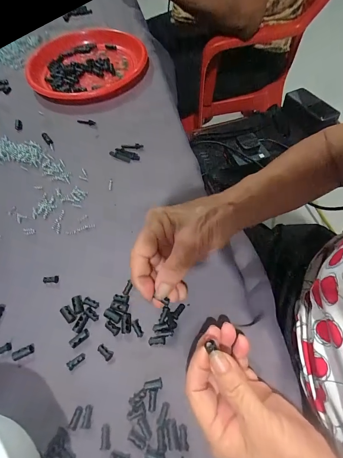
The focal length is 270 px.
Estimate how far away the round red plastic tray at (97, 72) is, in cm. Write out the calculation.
Edge pixels: (25, 79), (148, 54)
True size ≈ 23.9 cm
Size in pixels = √((148 - 25)² + (79 - 54)²) = 126 px
Distance = focal length · true size / size in pixels = 270 · 23.9 / 126 = 51.2 cm
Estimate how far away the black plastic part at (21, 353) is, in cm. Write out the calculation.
Edge pixels: (11, 358), (34, 347)
True size ≈ 2.5 cm
Size in pixels = √((34 - 11)² + (358 - 347)²) = 25 px
Distance = focal length · true size / size in pixels = 270 · 2.5 / 25 = 27.0 cm
